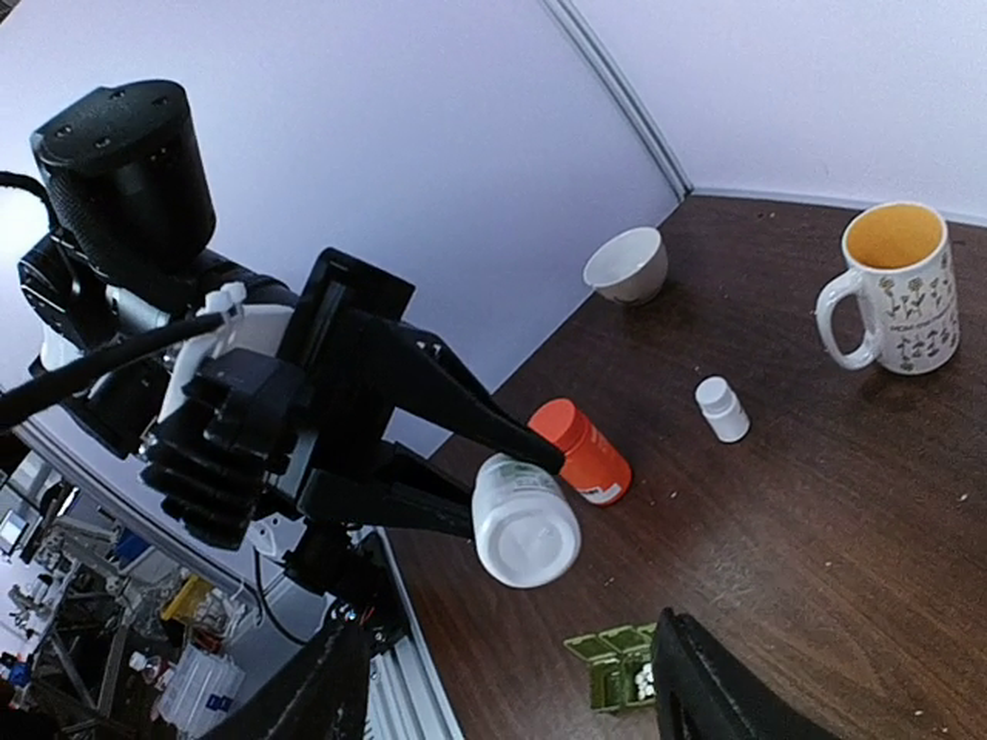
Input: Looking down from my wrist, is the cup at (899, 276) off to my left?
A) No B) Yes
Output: A)
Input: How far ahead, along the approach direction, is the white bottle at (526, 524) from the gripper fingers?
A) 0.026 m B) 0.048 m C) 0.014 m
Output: B)
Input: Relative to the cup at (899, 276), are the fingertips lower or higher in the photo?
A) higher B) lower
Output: B)
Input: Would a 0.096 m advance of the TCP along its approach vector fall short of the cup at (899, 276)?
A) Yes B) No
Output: A)
